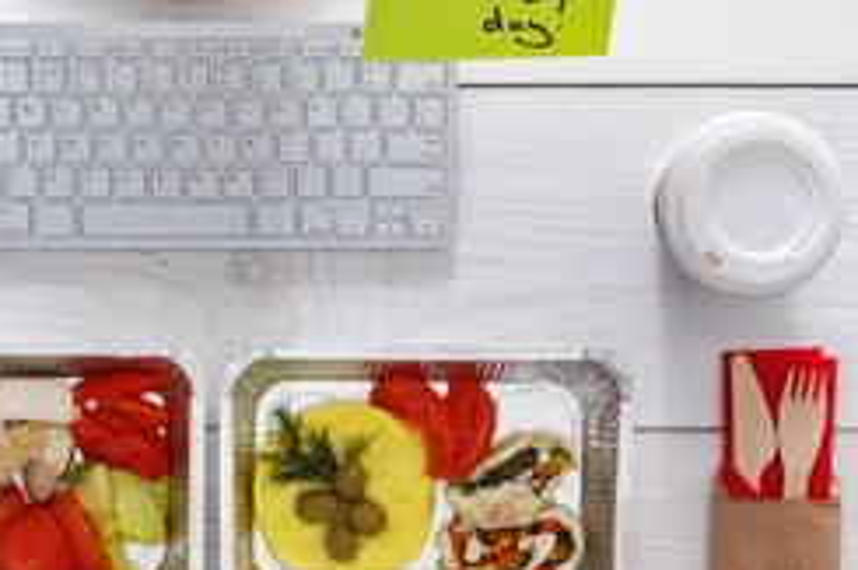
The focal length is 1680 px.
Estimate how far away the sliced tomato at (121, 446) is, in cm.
101.4
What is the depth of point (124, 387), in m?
1.018
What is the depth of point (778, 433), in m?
1.009
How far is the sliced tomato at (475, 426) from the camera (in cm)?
101.2
